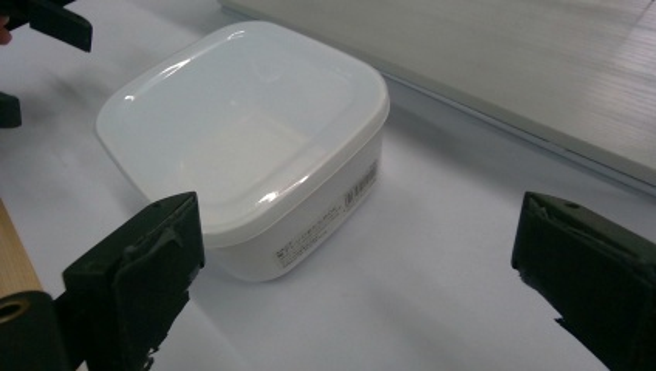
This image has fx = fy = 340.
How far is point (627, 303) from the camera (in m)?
0.061
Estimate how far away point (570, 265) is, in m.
0.073
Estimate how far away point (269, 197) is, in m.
0.125
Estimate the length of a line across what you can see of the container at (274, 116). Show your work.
Physical span ≈ 12.7 cm
Edge pixels: (180, 51), (343, 219)
Apparent span = √((343 - 180)² + (219 - 51)²) = 234 px
